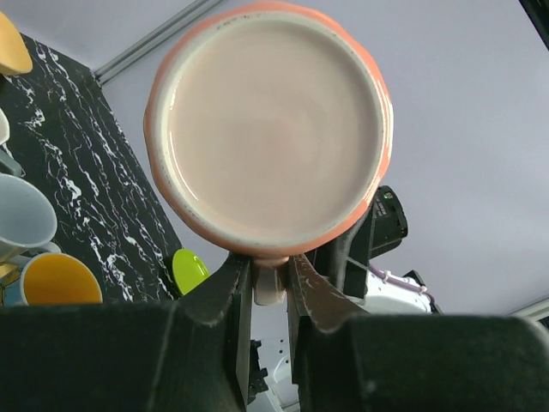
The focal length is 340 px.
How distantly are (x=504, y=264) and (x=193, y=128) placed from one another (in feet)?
2.868

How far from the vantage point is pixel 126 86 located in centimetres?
89.4

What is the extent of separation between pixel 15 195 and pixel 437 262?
2.634 ft

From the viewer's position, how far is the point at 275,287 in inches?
4.98

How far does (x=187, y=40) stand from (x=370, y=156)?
0.067 metres

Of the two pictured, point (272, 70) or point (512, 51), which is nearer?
point (272, 70)

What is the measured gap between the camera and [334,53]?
0.103 meters

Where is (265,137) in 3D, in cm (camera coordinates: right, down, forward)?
(-0.3, -2.2, 10.4)

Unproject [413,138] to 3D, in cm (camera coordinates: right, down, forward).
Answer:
(32.3, -16.5, 77.8)

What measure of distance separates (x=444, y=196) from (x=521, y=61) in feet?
1.111

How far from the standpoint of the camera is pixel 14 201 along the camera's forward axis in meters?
0.360

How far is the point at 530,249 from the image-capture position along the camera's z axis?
0.752m

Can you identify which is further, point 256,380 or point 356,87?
point 256,380

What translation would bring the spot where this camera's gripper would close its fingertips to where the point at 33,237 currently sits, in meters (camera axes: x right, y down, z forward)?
(-0.259, 0.011, 0.208)

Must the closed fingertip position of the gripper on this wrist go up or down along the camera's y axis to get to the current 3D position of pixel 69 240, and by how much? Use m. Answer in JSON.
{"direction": "down", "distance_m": 0.029}

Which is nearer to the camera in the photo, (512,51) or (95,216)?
(95,216)

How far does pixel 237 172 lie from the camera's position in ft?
0.345

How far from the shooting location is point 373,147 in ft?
0.344

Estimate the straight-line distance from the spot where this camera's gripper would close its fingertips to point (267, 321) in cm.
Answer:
77.4

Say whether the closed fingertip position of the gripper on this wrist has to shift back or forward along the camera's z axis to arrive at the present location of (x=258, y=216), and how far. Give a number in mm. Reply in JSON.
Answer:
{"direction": "back", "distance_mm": 43}

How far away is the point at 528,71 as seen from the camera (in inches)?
28.87

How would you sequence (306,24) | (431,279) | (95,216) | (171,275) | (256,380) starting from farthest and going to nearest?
(431,279) → (171,275) → (95,216) → (256,380) → (306,24)

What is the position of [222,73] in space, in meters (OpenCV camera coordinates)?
(-0.017, -0.042, 0.104)

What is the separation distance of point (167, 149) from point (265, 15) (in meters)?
0.051

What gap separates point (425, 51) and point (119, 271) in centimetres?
80.0

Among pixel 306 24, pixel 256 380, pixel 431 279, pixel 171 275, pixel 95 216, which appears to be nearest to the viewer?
pixel 306 24

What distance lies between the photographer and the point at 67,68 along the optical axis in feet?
2.451
